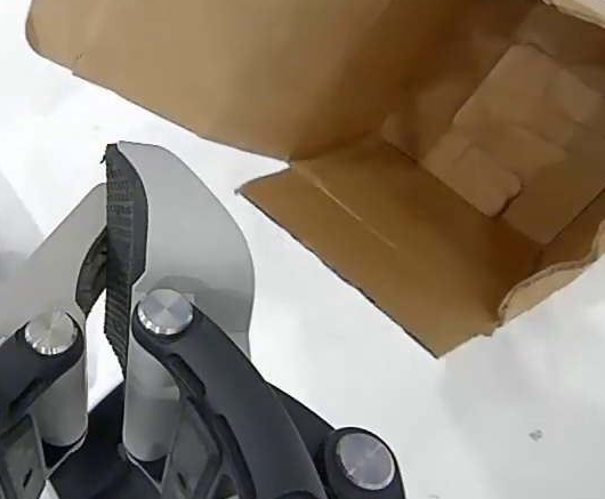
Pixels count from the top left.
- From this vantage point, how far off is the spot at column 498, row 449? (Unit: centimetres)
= 25.5
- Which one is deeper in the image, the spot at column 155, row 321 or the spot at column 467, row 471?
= spot at column 467, row 471
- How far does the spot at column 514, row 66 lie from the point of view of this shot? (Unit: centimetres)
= 24.1
